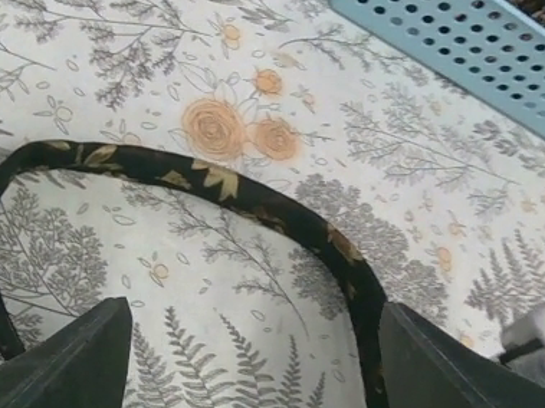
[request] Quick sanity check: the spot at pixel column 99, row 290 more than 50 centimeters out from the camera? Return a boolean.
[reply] False
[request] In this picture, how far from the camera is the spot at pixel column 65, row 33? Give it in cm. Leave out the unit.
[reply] 33.3
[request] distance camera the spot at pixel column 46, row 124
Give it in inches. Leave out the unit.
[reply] 12.2
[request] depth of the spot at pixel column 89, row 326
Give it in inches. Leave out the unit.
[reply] 4.9
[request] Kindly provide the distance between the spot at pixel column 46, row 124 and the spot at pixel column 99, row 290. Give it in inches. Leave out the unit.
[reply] 3.5
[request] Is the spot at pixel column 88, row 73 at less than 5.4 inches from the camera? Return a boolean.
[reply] False
